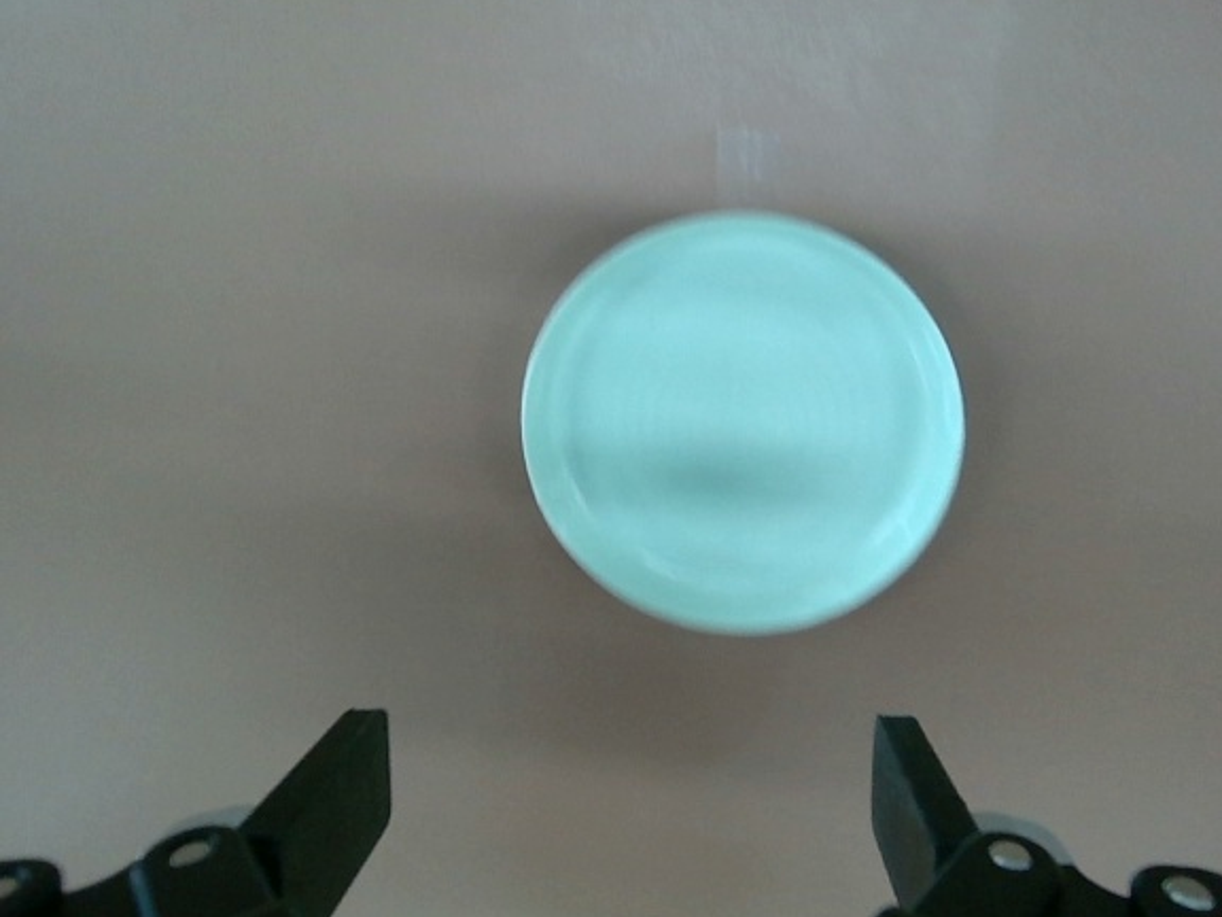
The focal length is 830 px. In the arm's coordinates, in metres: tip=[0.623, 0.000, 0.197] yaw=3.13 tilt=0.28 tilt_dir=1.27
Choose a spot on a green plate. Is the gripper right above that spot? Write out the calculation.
Green plate: pixel (743, 391)
Going straight down, the gripper lands at: (699, 397)
Offset right in the picture ≈ 0.019 m
Offset up in the picture ≈ 0.002 m
Picture right, in the arm's axes = (cos(yaw), sin(yaw)) = (cos(3.13), sin(3.13)) = (-1.000, 0.012)
Picture up, in the arm's axes = (-sin(yaw), cos(yaw)) = (-0.012, -1.000)
Move = offset right · picture right + offset up · picture up = 0.019 · (-1.000, 0.012) + 0.002 · (-0.012, -1.000) = (-0.019, -0.002) m
Target = tip + move = (0.623, 0.000) + (-0.019, -0.002) = (0.604, -0.002) m
Distance to move = √((-0.019)² + (-0.002)²) = 0.019 m
Lined up (within 0.02 m)? 0.019 < 0.02, so yes
